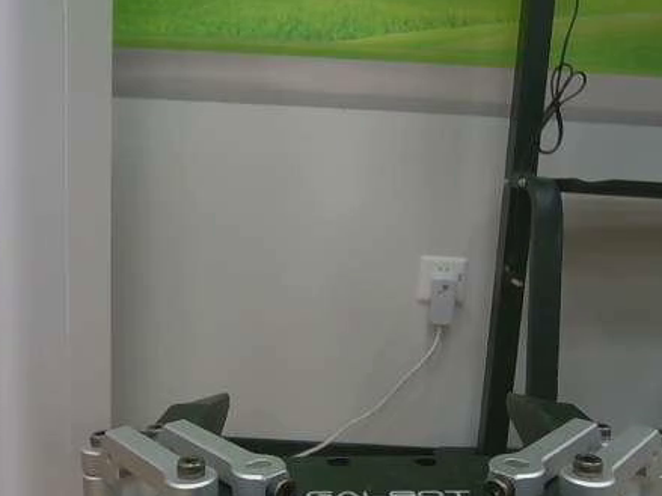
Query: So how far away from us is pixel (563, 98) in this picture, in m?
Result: Around 1.053 m.
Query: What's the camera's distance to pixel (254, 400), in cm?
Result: Around 112.8 cm.
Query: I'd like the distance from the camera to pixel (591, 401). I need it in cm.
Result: Around 112.0 cm.
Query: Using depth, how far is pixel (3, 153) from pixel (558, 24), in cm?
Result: Around 90.3 cm.
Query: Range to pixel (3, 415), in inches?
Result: Around 23.5 in.
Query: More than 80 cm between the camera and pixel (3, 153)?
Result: No.
